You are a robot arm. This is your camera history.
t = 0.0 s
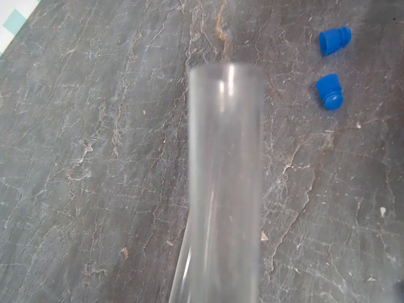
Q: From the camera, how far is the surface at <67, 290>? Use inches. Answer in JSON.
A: {"estimate_in": 9.1}
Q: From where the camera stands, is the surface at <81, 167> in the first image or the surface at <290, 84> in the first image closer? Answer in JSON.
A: {"estimate": "surface at <290, 84> in the first image"}
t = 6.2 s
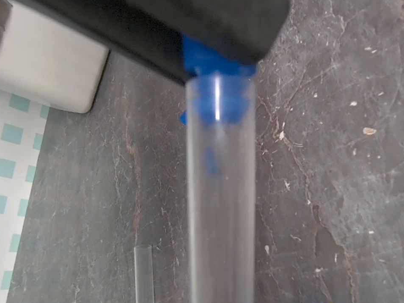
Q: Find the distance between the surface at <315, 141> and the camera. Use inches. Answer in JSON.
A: {"estimate_in": 6.7}
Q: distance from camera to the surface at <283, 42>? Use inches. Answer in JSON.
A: {"estimate_in": 8.3}
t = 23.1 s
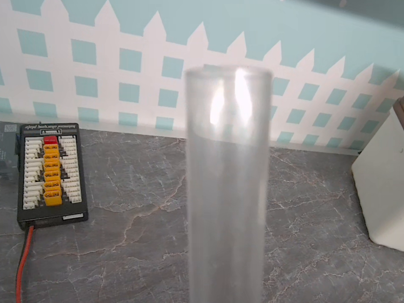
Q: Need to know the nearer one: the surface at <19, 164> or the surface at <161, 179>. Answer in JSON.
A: {"estimate": "surface at <19, 164>"}
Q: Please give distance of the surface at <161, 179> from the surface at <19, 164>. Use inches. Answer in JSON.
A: {"estimate_in": 6.7}
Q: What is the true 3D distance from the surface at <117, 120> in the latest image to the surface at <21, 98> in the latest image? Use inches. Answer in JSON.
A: {"estimate_in": 5.3}
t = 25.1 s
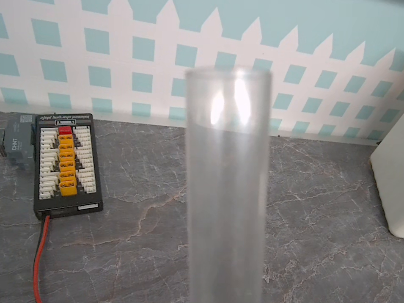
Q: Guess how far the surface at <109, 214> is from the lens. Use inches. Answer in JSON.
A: {"estimate_in": 13.3}
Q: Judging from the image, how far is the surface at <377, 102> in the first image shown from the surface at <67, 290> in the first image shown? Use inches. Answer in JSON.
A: {"estimate_in": 10.8}
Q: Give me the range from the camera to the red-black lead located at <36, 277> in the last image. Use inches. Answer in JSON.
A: {"estimate_in": 10.5}
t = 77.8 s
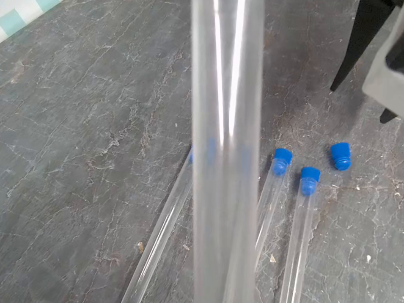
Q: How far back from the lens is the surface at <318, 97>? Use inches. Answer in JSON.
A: {"estimate_in": 11.6}
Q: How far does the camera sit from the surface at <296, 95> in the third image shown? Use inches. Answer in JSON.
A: {"estimate_in": 19.9}
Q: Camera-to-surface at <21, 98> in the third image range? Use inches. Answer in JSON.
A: {"estimate_in": 17.5}
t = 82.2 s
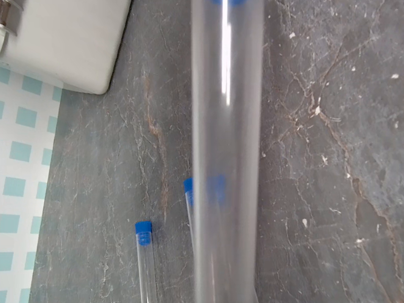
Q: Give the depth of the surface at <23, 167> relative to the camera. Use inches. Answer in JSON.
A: {"estimate_in": 21.4}
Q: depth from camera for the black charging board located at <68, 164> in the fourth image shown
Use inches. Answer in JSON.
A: {"estimate_in": 13.5}
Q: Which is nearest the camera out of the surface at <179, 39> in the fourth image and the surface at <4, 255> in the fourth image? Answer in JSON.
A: {"estimate": "surface at <4, 255> in the fourth image"}
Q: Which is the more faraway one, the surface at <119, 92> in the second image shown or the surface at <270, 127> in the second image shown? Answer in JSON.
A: {"estimate": "surface at <119, 92> in the second image shown"}
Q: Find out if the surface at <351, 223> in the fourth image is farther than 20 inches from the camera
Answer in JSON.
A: {"estimate": false}
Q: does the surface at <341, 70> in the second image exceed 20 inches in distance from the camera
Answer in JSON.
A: {"estimate": false}
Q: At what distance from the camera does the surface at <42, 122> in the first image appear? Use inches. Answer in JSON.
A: {"estimate_in": 12.9}
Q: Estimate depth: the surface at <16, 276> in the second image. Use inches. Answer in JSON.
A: {"estimate_in": 18.0}
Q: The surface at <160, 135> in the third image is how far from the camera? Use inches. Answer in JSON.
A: {"estimate_in": 18.7}
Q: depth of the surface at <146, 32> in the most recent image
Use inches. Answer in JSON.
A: {"estimate_in": 15.0}
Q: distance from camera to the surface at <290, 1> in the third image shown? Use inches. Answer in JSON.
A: {"estimate_in": 15.9}
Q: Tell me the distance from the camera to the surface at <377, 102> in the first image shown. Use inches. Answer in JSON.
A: {"estimate_in": 7.7}
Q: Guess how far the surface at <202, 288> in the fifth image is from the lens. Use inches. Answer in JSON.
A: {"estimate_in": 2.5}
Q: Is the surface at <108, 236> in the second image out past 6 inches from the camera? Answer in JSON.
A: {"estimate": true}
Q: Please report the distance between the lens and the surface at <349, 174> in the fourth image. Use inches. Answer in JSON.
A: {"estimate_in": 18.6}
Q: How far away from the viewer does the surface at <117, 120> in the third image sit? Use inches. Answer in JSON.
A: {"estimate_in": 19.4}
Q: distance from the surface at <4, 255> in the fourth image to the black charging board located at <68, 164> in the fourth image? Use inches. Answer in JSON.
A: {"estimate_in": 4.2}
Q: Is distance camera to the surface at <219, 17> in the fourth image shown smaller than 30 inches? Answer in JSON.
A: {"estimate": true}
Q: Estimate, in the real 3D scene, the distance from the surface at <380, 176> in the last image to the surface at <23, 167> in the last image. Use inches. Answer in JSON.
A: {"estimate_in": 22.7}
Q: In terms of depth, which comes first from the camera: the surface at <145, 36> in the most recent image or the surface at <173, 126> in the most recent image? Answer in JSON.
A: {"estimate": "surface at <173, 126> in the most recent image"}
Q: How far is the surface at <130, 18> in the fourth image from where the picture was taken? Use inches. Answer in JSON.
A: {"estimate_in": 15.5}
